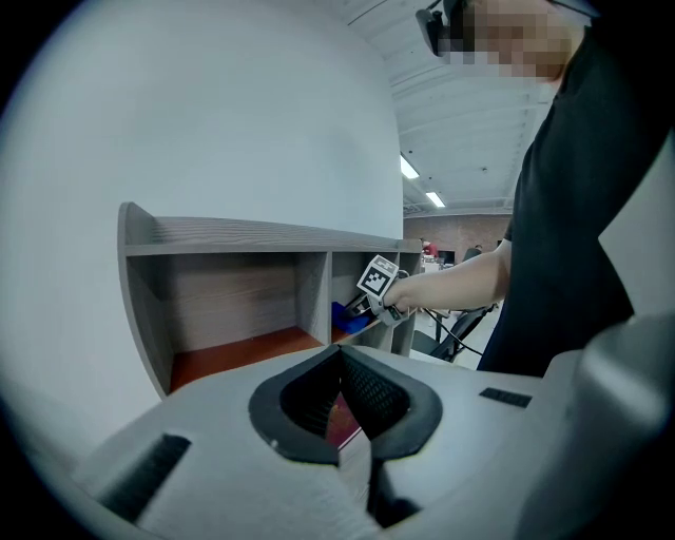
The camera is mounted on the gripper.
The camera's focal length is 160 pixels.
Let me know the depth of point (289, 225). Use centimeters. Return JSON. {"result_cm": 36.0}
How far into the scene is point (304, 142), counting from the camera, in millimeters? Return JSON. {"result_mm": 376}
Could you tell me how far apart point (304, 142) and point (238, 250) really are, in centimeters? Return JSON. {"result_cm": 38.1}
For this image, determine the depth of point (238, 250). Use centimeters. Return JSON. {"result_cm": 19.0}
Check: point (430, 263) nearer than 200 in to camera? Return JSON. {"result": true}
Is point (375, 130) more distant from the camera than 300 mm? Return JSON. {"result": true}
